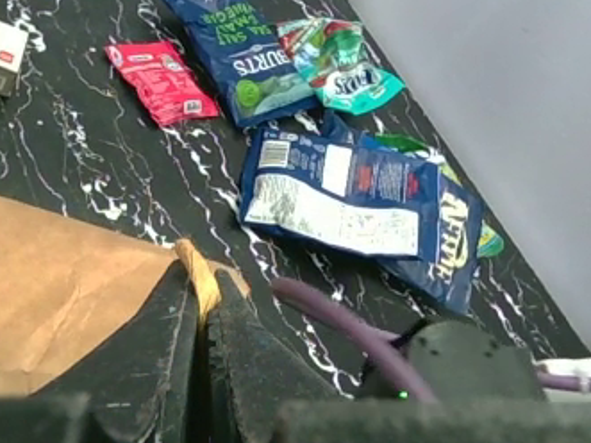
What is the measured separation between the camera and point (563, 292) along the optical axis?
0.887 metres

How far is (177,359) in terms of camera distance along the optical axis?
0.092 metres

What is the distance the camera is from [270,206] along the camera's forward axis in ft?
2.123

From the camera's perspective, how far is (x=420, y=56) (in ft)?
3.365

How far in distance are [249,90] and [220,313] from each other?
2.108ft

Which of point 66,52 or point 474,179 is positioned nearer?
point 66,52

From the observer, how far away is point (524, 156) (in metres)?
0.927

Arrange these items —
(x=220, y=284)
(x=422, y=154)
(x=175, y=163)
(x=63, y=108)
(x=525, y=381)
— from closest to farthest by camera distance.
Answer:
1. (x=220, y=284)
2. (x=525, y=381)
3. (x=63, y=108)
4. (x=175, y=163)
5. (x=422, y=154)

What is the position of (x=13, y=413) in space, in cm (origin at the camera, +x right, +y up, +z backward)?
(-1.3, -0.9, -3.2)

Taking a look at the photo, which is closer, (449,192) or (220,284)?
(220,284)

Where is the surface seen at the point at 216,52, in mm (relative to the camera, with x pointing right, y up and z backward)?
(-84, 179, -732)

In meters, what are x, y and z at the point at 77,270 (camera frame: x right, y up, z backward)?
(-0.078, -0.018, -0.244)

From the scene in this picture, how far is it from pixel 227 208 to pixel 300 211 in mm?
67

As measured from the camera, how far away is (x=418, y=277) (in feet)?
2.334

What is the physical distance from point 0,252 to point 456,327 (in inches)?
7.18

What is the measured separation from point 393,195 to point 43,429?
0.672 meters

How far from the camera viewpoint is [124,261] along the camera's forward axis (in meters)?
0.254

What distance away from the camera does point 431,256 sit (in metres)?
0.647

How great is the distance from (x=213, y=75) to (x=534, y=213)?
45.8cm

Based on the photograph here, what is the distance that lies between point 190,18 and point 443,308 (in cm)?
40.3

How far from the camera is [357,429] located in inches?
1.33

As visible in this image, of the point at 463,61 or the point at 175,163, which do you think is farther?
the point at 463,61

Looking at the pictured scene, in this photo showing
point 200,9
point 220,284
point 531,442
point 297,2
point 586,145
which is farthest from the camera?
point 297,2
